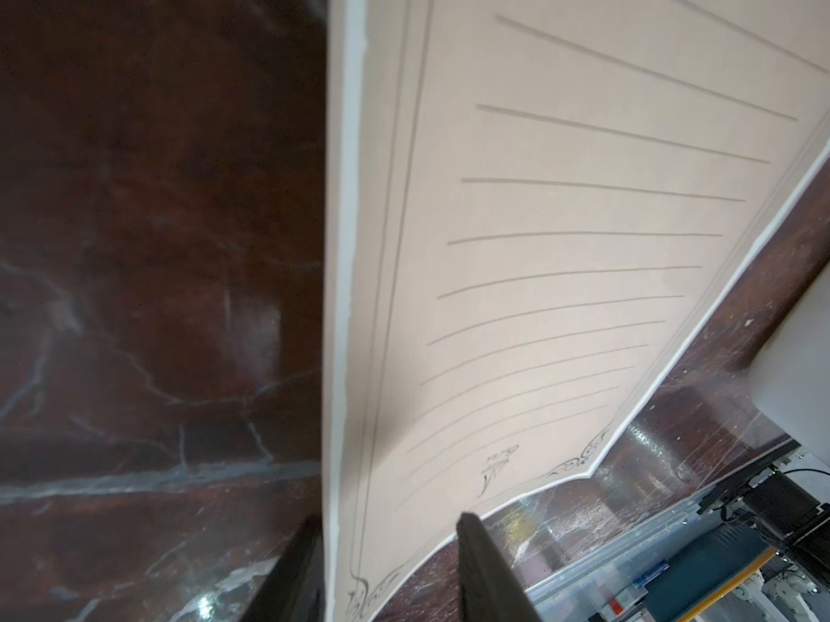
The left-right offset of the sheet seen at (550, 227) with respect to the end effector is 3.9 centimetres right.
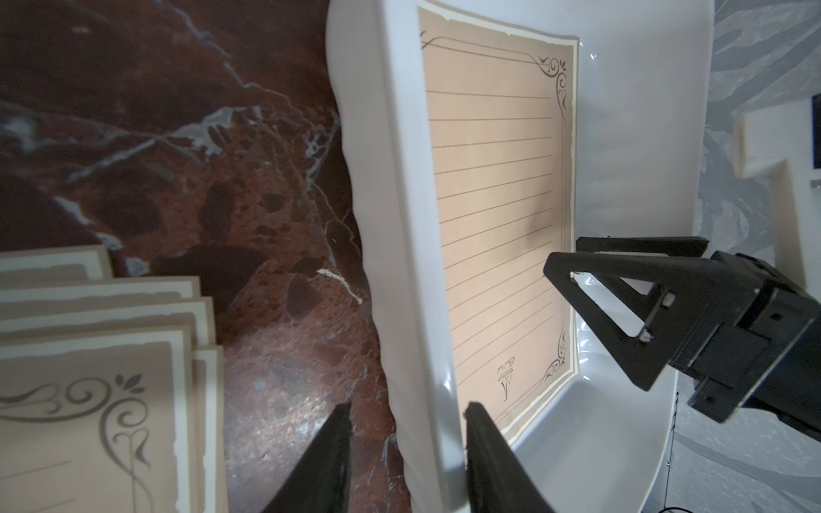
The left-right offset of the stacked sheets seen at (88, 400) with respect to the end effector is 9.6 centimetres left.
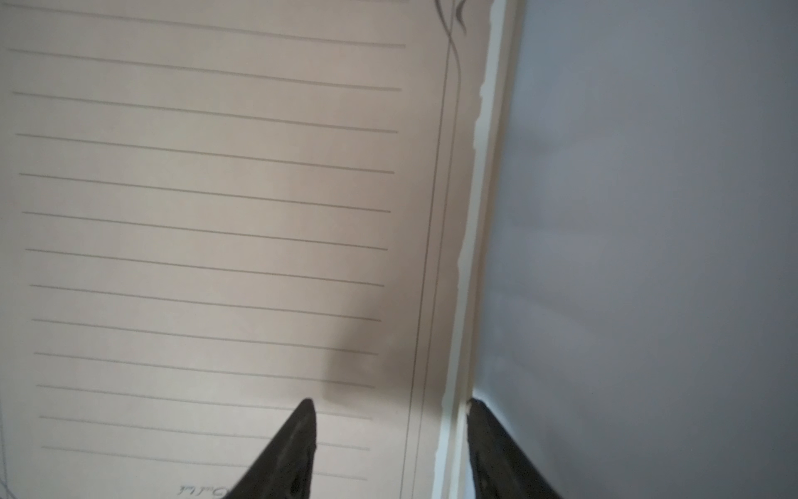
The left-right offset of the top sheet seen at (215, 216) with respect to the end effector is 5.9 centimetres left.
